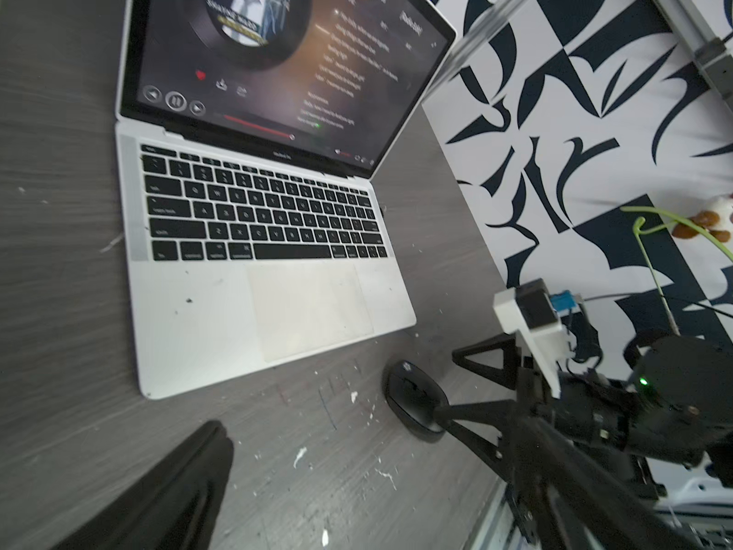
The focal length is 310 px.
From where this photo was taken, how far away is the surface at (103, 462)?
184 mm
What's the 3D distance the surface at (421, 471) to the surface at (56, 87)?
462 mm
which is nearer, the surface at (710, 354) or the surface at (369, 342)
the surface at (710, 354)
